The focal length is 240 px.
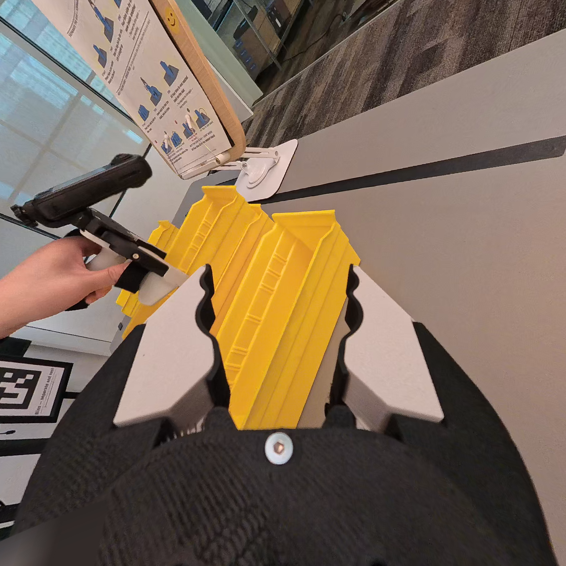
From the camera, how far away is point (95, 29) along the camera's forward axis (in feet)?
1.358

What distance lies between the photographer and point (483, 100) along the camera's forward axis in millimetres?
300

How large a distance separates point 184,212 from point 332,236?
85.4 cm

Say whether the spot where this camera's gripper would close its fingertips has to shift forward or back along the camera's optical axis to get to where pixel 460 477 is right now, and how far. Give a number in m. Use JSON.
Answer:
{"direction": "back", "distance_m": 0.104}

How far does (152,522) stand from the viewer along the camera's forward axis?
0.134 feet

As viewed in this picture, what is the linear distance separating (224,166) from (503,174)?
23.66 inches

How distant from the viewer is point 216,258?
339 millimetres

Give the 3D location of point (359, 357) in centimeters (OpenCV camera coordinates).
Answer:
(2.4, 2.3, 7.5)

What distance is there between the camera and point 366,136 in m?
0.419

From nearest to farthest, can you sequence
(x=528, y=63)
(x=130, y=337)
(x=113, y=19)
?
1. (x=130, y=337)
2. (x=528, y=63)
3. (x=113, y=19)

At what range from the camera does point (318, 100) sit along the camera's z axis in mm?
2132

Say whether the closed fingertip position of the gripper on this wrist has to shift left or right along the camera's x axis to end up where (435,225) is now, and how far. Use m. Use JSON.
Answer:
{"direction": "right", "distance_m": 0.181}

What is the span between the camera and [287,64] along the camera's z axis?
10.028 feet

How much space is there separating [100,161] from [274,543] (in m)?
3.503

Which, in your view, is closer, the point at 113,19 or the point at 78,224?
the point at 78,224

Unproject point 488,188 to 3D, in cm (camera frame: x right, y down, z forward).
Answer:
(22.3, -10.3, 25.8)

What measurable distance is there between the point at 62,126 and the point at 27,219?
3.250 m

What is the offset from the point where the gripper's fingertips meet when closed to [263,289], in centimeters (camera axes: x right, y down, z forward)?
(-2.5, 2.2, 17.8)

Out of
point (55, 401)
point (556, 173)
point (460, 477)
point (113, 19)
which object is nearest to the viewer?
point (460, 477)

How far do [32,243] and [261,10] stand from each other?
3.592 metres

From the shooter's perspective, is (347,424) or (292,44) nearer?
(347,424)

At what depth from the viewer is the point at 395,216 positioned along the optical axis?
31.9cm

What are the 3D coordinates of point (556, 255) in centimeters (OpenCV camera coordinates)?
(23.4, -2.4, 20.3)

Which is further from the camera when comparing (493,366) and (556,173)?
(556,173)

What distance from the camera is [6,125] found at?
2134mm

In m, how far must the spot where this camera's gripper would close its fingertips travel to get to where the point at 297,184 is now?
0.402

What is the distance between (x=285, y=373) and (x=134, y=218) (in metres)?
3.205
